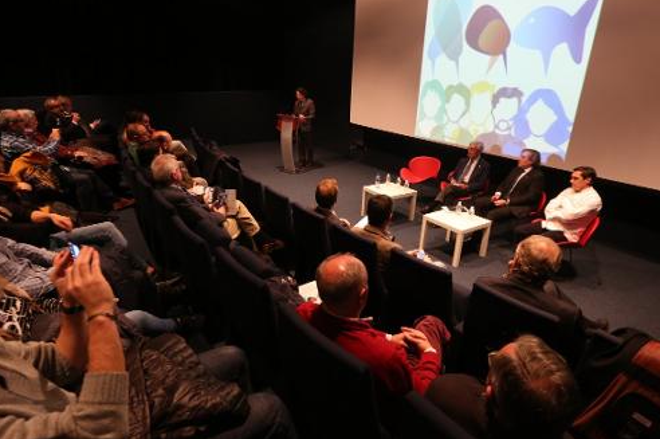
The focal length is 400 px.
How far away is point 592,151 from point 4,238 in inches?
210

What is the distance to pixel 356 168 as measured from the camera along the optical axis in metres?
7.79

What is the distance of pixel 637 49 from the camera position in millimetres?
3983

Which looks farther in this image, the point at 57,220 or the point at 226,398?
the point at 57,220

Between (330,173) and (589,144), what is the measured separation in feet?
13.3

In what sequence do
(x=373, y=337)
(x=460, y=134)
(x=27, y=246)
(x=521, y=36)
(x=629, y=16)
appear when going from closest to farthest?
(x=373, y=337) < (x=27, y=246) < (x=629, y=16) < (x=521, y=36) < (x=460, y=134)

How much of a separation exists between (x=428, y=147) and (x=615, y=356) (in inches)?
222

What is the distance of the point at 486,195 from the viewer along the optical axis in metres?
5.21

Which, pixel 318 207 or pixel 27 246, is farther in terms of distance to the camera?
pixel 318 207

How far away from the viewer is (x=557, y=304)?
6.71 ft

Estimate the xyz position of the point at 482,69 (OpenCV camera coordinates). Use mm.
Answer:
(1978, -1969, 5250)

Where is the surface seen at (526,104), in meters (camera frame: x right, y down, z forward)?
(2.35, -1.39, 4.87)

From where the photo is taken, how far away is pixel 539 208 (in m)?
4.73

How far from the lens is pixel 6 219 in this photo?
7.98 feet

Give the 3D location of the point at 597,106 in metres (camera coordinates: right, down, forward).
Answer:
(2.82, -1.20, 4.35)

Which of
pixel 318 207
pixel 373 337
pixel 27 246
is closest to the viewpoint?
pixel 373 337

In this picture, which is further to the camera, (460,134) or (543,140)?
(460,134)

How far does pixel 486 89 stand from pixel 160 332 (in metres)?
4.89

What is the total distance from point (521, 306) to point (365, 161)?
21.0 ft

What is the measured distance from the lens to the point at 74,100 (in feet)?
24.3

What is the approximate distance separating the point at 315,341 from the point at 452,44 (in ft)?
17.6

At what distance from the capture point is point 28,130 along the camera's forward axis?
412 cm

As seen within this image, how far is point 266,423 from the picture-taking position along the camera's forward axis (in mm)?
1554
